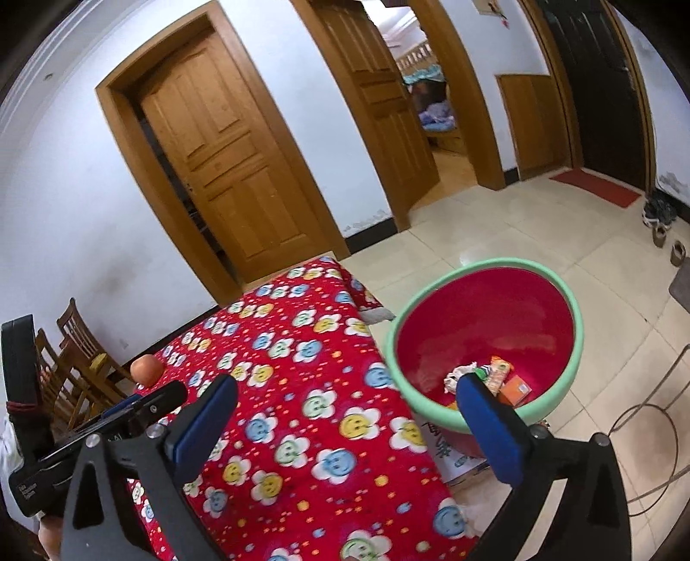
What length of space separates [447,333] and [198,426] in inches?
15.77

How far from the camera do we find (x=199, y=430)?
7.2 centimetres

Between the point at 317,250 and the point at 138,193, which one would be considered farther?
the point at 317,250

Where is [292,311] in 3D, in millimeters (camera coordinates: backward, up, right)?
(-418, -18, -86)

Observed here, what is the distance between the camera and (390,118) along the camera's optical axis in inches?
63.94

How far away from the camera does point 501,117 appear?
1319 millimetres

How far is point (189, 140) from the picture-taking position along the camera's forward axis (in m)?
1.350

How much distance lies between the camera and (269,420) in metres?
0.265

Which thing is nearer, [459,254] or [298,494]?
[298,494]

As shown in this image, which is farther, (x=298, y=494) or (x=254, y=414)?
(x=254, y=414)

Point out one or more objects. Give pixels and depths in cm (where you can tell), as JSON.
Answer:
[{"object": "cardboard box", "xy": [448, 449]}, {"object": "cable", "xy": [638, 407]}, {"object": "colourful wrapper", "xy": [496, 373], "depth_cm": 40.8}, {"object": "orange packet", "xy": [515, 390], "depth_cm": 36.2}]

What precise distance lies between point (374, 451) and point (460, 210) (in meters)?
1.777

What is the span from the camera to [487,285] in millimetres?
352

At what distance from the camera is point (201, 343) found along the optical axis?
1.532 ft

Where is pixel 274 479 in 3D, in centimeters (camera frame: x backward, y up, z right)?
(-20.3, -17.0, -6.8)

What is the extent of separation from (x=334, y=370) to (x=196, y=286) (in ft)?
5.496

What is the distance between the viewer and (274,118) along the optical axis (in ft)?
3.836

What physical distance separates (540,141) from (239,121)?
225.9 cm
